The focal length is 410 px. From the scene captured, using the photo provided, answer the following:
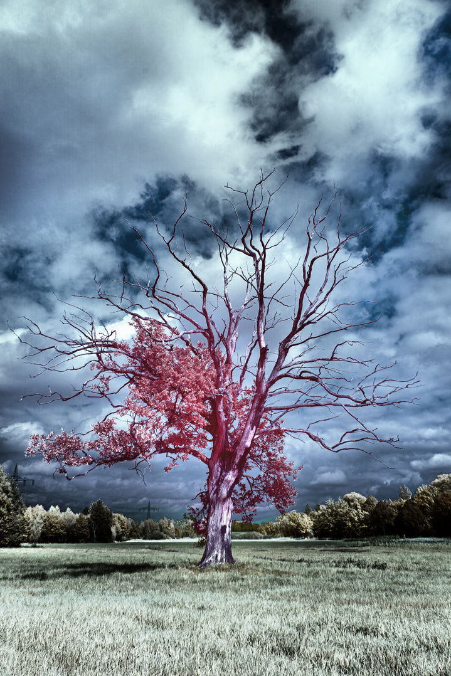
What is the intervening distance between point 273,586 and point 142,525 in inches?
2241

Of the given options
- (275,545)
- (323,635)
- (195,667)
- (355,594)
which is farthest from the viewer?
(275,545)

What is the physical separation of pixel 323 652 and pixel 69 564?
14.8 metres

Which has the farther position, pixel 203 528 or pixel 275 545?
pixel 275 545

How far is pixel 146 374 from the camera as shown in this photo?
15.3 meters

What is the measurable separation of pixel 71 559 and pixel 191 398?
1114 cm

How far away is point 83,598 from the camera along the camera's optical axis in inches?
292

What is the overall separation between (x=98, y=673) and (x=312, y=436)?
1257 cm

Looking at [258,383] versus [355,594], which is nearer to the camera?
[355,594]

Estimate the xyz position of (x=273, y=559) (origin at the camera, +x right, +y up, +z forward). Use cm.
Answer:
(194, -906, 1657)

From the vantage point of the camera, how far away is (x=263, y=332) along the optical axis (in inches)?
603

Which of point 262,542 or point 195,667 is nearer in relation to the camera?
point 195,667

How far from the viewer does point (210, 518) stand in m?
14.1

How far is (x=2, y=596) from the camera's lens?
787 centimetres

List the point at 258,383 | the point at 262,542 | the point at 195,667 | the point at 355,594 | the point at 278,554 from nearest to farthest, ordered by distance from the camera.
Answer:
the point at 195,667 → the point at 355,594 → the point at 258,383 → the point at 278,554 → the point at 262,542

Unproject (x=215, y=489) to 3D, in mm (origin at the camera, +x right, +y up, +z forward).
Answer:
(-352, -5325, 14230)

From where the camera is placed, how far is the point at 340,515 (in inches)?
1672

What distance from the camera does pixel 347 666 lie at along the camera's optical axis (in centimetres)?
371

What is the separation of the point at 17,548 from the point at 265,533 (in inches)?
1313

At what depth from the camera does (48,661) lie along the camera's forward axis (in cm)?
381

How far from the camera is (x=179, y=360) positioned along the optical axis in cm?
1517

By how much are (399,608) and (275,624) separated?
2431 millimetres

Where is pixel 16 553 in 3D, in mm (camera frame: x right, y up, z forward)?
(-12476, -12923, 24322)
